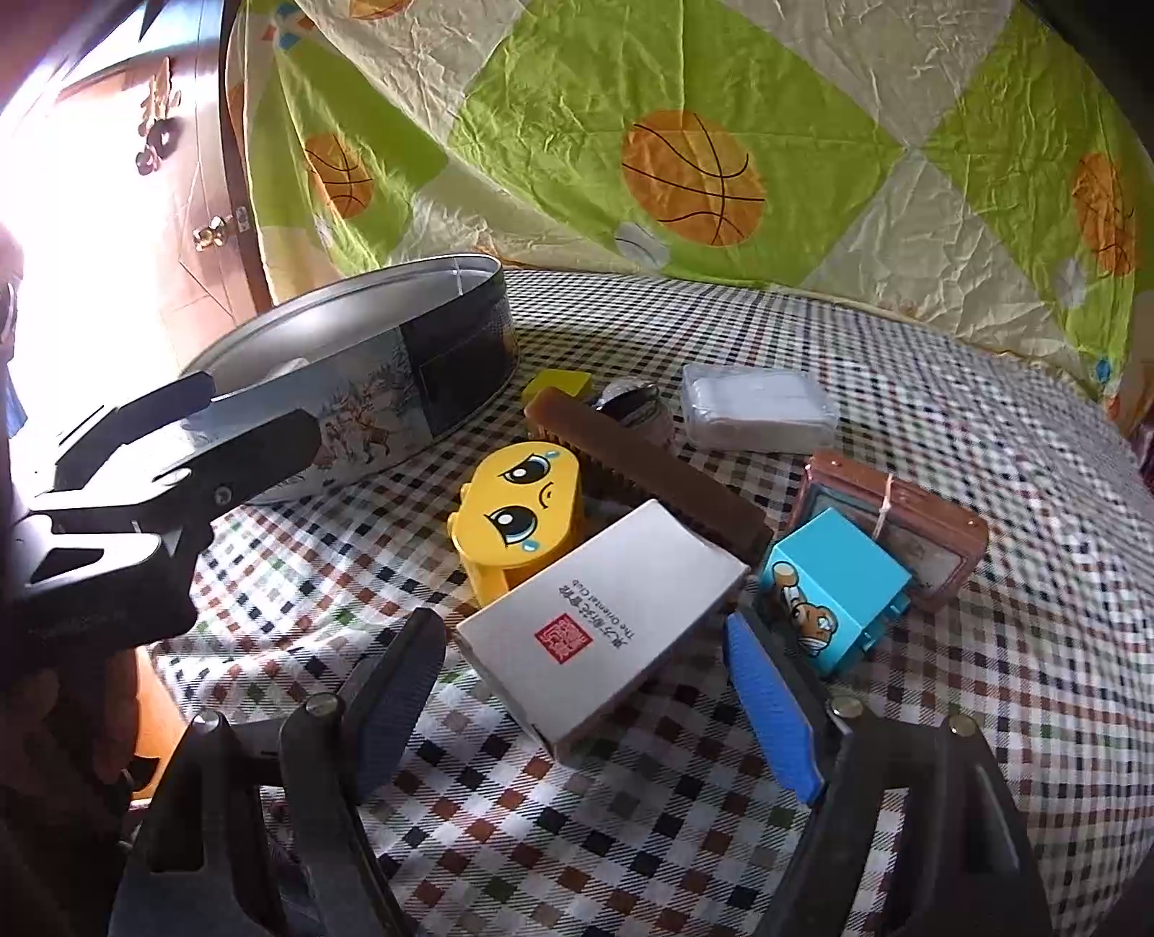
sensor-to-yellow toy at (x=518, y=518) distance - 13.8cm.
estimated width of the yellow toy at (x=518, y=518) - 4.9cm.
